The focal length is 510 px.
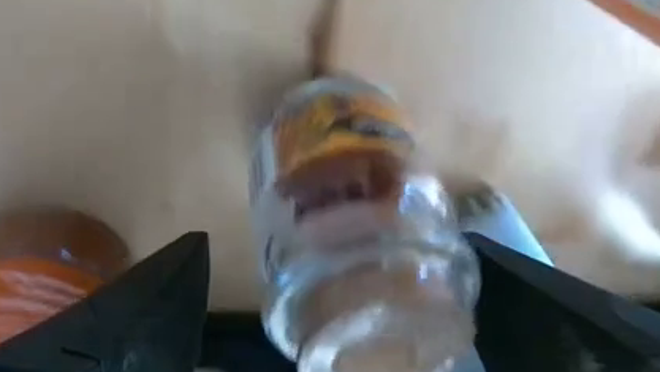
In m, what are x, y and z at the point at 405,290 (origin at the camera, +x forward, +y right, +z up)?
(0.077, 0.011, -0.015)

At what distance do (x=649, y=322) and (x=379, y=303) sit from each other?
1.37 inches

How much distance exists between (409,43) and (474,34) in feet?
0.050

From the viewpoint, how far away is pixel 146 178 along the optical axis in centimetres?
12.8

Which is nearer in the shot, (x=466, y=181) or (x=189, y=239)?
(x=189, y=239)

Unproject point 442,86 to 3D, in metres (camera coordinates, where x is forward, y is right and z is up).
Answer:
(0.127, 0.027, 0.024)

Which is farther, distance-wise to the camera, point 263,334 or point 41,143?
point 263,334

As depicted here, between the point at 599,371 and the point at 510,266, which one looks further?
the point at 510,266

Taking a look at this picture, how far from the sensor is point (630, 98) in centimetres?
14.1

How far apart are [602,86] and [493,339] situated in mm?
80

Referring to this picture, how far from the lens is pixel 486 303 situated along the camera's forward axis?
3.72 inches

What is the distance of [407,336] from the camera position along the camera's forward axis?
82 mm

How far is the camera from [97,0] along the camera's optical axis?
0.097 metres

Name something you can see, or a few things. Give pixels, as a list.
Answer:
- jar (356, 250)

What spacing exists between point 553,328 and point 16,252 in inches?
4.62

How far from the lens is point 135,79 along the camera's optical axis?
110 mm

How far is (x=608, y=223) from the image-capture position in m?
0.175

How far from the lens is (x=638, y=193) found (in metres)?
0.168
